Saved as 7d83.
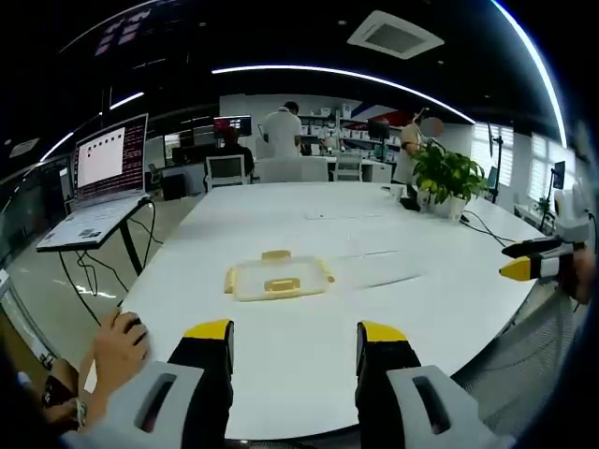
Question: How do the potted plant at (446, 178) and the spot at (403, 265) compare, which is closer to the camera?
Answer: the spot at (403, 265)

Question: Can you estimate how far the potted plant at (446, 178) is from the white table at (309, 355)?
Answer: 817 millimetres

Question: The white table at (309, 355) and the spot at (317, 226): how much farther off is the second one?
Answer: 375 millimetres

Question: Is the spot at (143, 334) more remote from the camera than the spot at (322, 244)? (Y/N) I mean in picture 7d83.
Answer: N

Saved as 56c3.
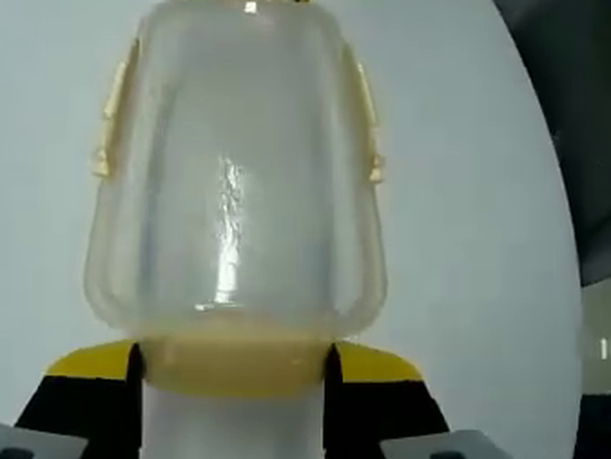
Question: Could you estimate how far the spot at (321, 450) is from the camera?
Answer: 193 millimetres

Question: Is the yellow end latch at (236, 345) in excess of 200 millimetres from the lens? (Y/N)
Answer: N

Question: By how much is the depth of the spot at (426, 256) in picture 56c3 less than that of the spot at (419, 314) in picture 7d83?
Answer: 36 millimetres

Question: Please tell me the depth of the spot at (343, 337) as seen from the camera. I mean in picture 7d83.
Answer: 250 millimetres

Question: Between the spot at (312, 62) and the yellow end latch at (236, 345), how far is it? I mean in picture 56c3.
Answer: 150 millimetres

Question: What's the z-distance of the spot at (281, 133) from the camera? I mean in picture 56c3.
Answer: 207 millimetres

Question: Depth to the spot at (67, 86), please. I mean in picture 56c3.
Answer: 234 millimetres

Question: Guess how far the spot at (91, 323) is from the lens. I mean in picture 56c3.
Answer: 193 millimetres

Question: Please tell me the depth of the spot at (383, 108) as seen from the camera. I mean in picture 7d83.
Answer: 4979 millimetres

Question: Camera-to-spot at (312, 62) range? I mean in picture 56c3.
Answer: 194 millimetres

